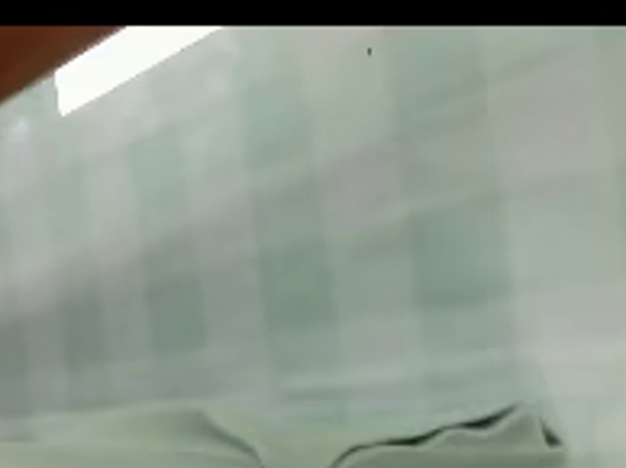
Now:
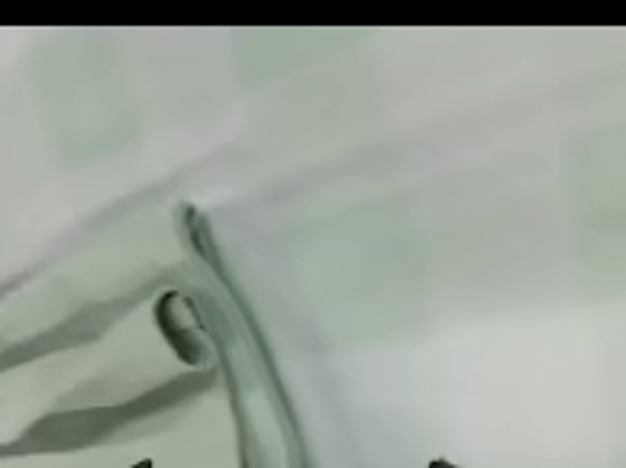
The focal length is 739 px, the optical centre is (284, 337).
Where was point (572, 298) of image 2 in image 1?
out of view
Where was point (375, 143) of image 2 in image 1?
out of view
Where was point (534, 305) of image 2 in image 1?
out of view
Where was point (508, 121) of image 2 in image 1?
out of view
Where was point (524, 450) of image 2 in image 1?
out of view
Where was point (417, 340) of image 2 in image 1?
out of view
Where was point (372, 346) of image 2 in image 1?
out of view
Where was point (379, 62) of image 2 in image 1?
out of view
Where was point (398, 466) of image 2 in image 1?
out of view
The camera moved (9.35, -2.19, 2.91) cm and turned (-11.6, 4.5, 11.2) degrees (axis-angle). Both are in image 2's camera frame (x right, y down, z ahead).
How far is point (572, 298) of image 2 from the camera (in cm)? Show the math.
Match in image 1: out of view, so can't triangulate
Estimated depth ≈ 18.6 cm
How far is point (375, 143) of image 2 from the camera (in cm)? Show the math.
Match in image 1: out of view, so can't triangulate
Estimated depth ≈ 19.8 cm
